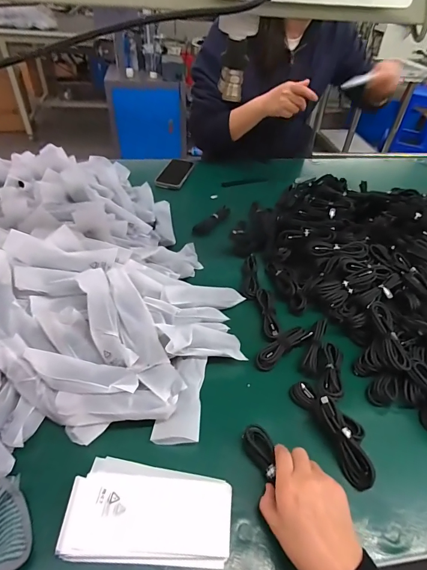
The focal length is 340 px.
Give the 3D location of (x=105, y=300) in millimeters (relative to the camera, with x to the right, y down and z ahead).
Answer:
(-151, 22, 475)

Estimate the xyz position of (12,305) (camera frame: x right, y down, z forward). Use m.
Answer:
(-0.271, 0.028, 0.457)

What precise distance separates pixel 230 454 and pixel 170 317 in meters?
0.214

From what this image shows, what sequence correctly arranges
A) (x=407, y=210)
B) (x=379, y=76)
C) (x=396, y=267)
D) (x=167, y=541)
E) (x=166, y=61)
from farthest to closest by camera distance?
1. (x=166, y=61)
2. (x=379, y=76)
3. (x=407, y=210)
4. (x=396, y=267)
5. (x=167, y=541)

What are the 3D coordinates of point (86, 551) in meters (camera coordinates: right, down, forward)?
(-0.133, 0.278, 0.358)

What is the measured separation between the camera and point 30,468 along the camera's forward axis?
0.418m

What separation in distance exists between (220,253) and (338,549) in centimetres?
57.9

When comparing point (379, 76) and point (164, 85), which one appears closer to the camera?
point (379, 76)

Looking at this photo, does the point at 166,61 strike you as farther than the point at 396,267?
Yes

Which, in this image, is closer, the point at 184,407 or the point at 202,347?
the point at 184,407

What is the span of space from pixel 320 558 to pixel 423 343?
14.85 inches

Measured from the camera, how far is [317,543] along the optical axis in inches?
12.75

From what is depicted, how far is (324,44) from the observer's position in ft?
3.059

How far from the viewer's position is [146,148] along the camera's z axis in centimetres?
224.0

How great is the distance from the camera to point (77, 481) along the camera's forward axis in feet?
1.300

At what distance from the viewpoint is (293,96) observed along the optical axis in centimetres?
81.4

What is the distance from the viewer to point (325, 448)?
0.456 meters

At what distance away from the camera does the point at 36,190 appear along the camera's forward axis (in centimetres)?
63.4

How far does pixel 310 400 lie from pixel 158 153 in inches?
84.27

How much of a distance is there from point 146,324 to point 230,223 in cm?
40.7

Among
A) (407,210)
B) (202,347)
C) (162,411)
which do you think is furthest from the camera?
(407,210)

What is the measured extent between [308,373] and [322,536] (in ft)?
0.808

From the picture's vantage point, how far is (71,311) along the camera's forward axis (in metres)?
0.458
